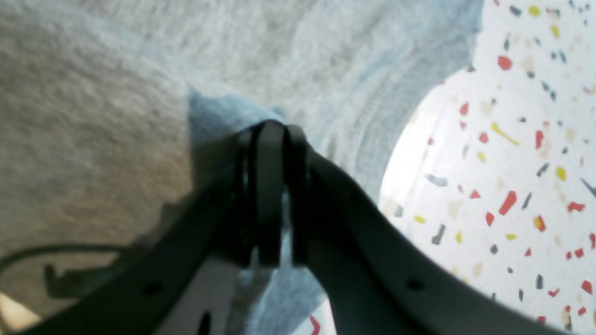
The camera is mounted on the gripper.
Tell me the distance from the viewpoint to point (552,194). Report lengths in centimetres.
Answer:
26.3
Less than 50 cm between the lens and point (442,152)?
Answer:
yes
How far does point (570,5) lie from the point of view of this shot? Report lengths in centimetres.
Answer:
29.5
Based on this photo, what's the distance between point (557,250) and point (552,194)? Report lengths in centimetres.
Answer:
4.1
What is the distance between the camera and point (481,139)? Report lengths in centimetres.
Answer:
24.0
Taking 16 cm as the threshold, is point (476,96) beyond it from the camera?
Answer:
yes
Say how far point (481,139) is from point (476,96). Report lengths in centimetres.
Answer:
3.1
